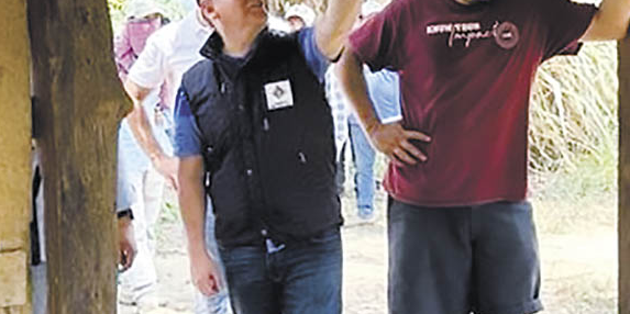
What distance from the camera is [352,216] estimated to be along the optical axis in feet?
39.7

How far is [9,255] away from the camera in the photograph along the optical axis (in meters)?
2.77

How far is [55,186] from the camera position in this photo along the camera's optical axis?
2.75 m

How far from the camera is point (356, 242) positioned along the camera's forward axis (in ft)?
35.5

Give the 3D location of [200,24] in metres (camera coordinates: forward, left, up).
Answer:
(5.58, 0.53, 0.62)

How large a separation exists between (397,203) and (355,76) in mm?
491

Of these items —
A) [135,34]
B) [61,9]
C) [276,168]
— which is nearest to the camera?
[61,9]

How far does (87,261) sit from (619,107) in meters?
2.22

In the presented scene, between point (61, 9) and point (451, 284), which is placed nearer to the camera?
point (61, 9)

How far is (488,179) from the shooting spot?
13.5ft

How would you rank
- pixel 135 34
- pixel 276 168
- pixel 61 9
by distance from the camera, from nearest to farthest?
1. pixel 61 9
2. pixel 276 168
3. pixel 135 34

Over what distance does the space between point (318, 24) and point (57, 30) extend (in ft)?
4.99

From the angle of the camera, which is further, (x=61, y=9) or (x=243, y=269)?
(x=243, y=269)

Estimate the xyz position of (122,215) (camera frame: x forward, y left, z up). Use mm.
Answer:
(3971, 640, -196)

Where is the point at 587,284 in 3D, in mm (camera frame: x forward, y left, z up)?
(8997, -2044, -961)

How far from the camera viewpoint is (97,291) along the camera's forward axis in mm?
2786

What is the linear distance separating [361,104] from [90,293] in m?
1.79

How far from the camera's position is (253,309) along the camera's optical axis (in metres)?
4.15

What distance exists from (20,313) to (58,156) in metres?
0.39

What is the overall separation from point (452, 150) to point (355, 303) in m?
4.51

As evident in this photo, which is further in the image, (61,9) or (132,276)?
(132,276)

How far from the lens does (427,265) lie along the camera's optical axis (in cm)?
416

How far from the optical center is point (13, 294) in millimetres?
2782
